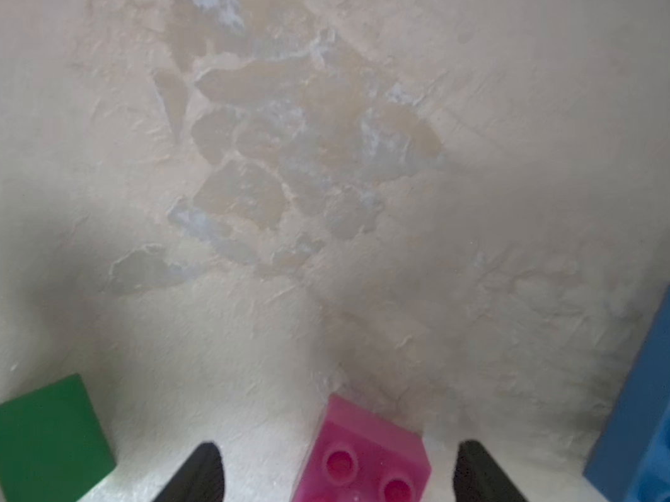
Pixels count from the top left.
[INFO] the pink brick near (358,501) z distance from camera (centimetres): 11.9
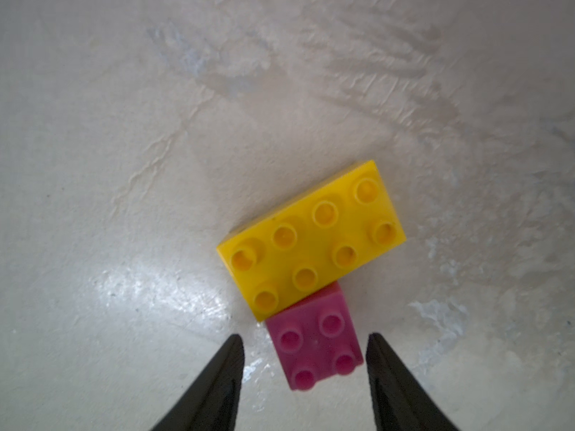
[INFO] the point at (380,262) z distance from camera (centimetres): 11.2
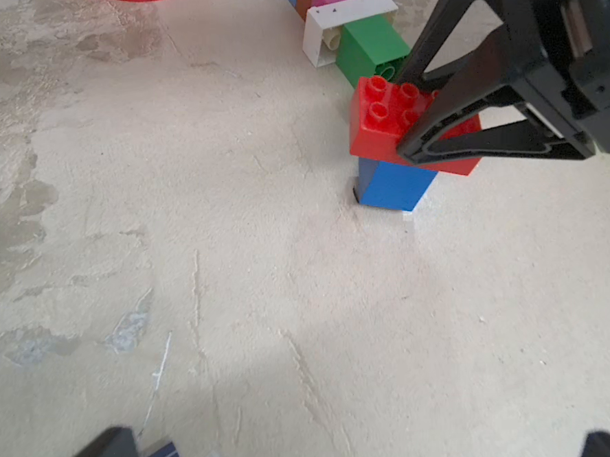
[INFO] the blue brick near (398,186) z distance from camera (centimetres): 24.2
